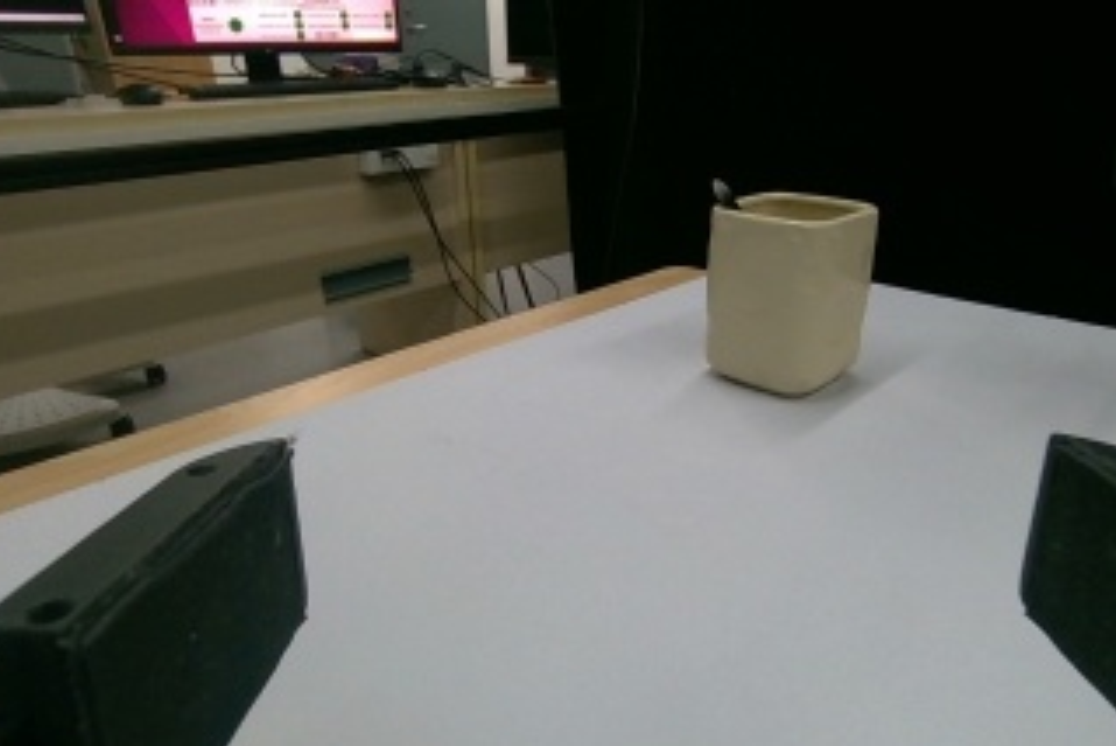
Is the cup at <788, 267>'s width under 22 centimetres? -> yes
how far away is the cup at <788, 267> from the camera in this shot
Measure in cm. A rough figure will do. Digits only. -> 43
